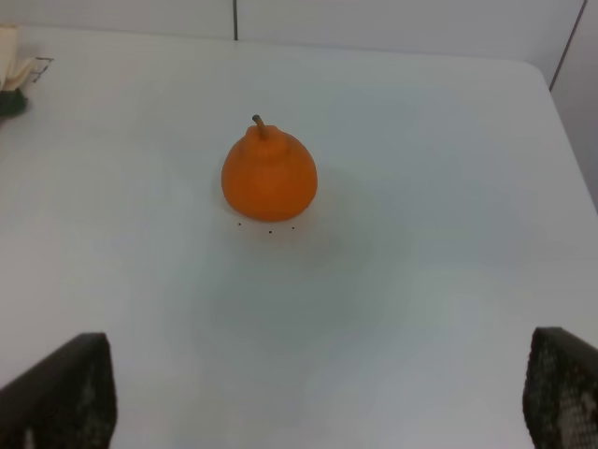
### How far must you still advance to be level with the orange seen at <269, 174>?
Around 34 cm

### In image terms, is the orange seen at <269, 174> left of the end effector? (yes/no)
Yes

